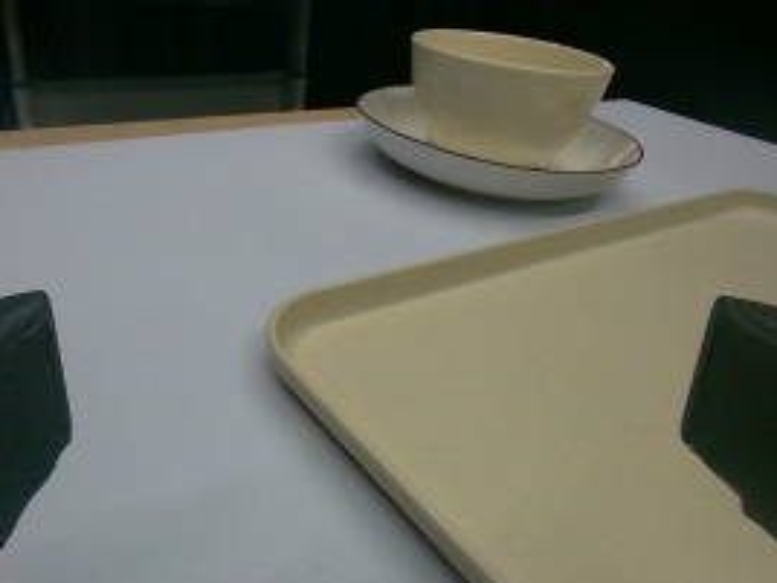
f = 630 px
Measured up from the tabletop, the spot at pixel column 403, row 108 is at 2 centimeters.
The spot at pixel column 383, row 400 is 0 centimeters above the tabletop.
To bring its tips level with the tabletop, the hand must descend 7 centimeters.
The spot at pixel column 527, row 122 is 5 centimeters above the tabletop.
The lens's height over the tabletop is 13 centimeters.
